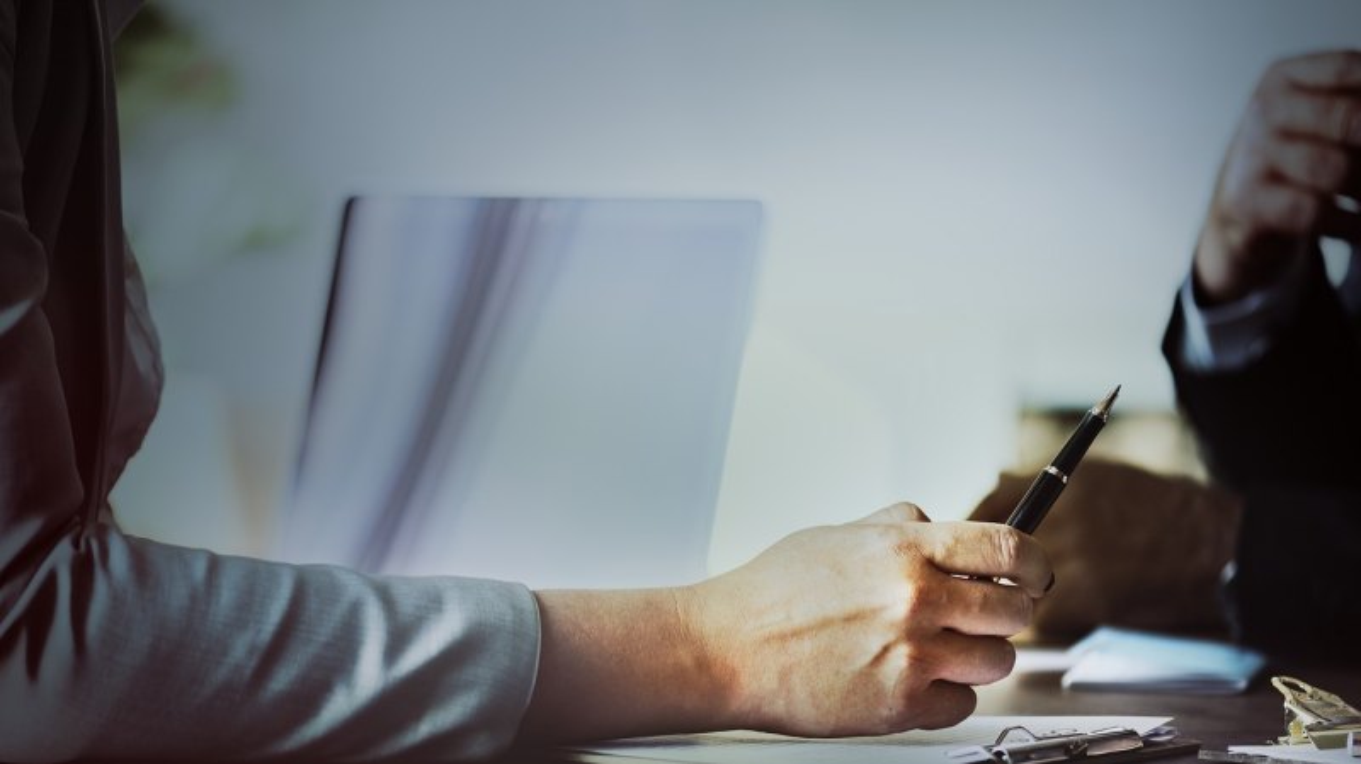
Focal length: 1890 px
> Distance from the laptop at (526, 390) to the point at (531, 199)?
Estimated: 121 mm.
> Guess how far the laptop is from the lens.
Maybe 1152 mm.
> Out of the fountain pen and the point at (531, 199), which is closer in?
Pretty sure it's the fountain pen.
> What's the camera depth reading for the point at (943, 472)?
The point at (943, 472) sits about 1090 mm away.
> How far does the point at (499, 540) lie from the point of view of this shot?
Roughly 1114 mm from the viewpoint.
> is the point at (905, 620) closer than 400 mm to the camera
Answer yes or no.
no
